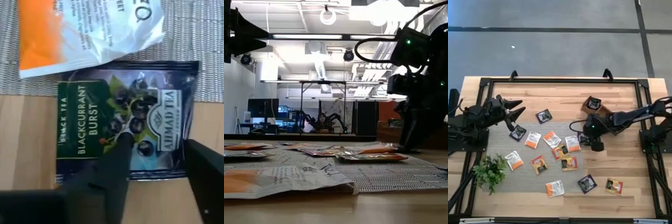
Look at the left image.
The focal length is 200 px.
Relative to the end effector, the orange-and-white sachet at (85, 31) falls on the left.
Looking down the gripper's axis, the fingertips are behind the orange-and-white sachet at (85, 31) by 0.7 cm.
